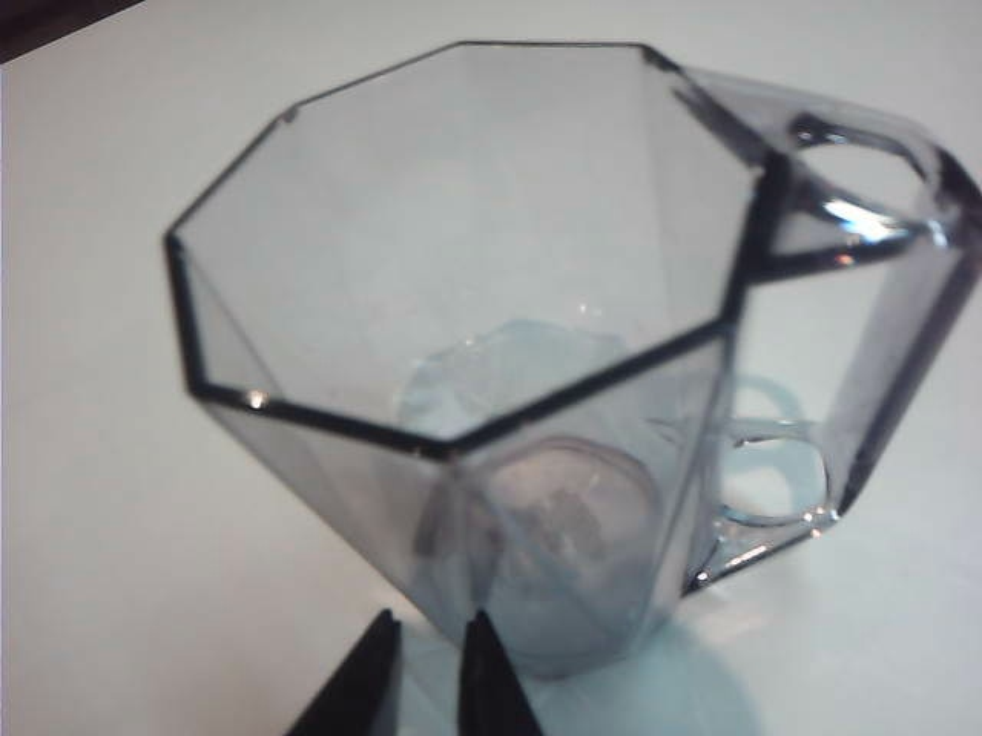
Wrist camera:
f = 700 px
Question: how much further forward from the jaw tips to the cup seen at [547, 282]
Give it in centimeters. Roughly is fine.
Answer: approximately 15 cm

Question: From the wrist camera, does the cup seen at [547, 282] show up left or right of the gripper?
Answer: right

